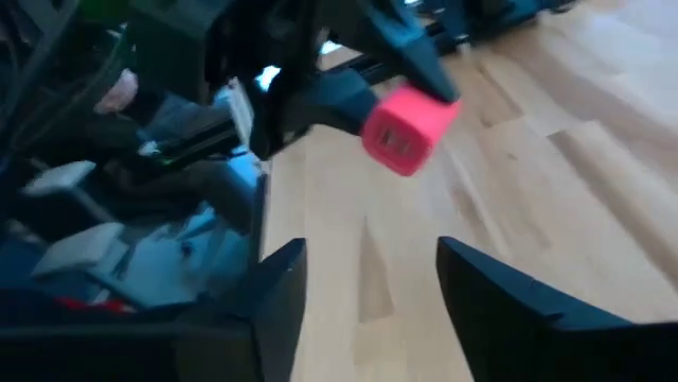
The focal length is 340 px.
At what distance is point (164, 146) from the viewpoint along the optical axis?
23.33 inches

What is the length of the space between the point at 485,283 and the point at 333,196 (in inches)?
12.89

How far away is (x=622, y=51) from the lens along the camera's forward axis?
0.368 meters

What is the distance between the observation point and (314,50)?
0.191 metres

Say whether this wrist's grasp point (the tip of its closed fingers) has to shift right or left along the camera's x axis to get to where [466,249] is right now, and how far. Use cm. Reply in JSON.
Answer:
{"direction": "right", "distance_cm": 2.3}

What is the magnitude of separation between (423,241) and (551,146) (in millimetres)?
153

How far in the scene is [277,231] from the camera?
0.400 meters

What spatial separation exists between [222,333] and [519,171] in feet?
1.083

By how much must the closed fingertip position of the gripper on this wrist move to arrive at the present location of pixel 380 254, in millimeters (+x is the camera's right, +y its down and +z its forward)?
(22, 41, 213)

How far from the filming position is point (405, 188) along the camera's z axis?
36.5 centimetres

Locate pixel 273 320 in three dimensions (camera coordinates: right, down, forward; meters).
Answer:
(-0.015, 0.026, 0.069)

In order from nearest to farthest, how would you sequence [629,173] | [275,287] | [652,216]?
[275,287], [652,216], [629,173]

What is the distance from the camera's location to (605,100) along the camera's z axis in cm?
33.5

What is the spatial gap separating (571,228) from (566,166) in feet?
0.219

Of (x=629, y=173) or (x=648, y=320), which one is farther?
(x=629, y=173)

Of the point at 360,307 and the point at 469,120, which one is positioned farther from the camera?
the point at 469,120

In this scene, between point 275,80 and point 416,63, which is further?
point 275,80

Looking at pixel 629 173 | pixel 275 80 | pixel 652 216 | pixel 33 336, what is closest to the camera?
pixel 33 336

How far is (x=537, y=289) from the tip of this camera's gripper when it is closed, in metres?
0.048

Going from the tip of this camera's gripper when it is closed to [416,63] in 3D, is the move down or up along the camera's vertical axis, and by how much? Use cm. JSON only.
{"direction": "up", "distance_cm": 7.7}

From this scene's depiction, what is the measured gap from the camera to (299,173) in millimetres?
455

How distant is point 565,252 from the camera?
258 millimetres

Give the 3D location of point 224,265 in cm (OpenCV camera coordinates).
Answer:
(-55.8, 34.4, 156.2)

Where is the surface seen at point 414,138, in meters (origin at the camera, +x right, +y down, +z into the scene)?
(0.031, -0.023, 0.156)

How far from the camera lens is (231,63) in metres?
0.180

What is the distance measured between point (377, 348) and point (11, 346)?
0.263 meters

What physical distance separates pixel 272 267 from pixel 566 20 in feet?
1.735
